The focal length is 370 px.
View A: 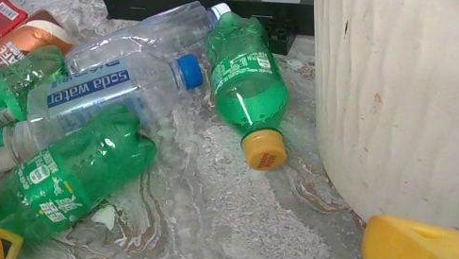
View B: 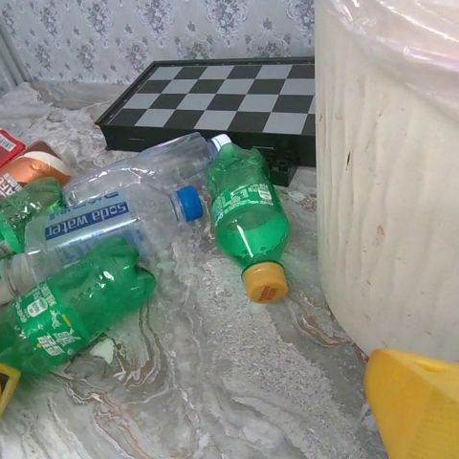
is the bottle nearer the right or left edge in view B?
Left
